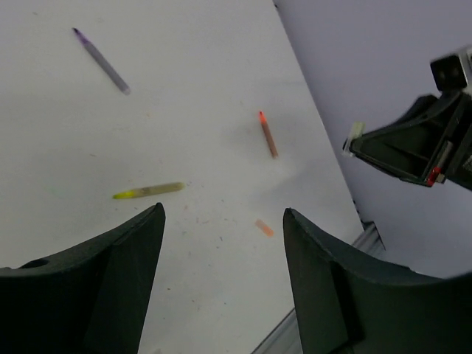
To approach the grey-purple pen at pixel (91,48) from its side facing away from the gripper, should you come in from the right or left, in the camera's view? Answer: left
Camera's-eye view: which sideways move, left or right, would risk hitting the thin yellow marker pen at pixel (171,187)? Answer: left
Using column numbers that increase to the right, is the column of the grey-purple pen at pixel (91,48) the bigger number compared with the thin yellow marker pen at pixel (171,187)? Answer: no
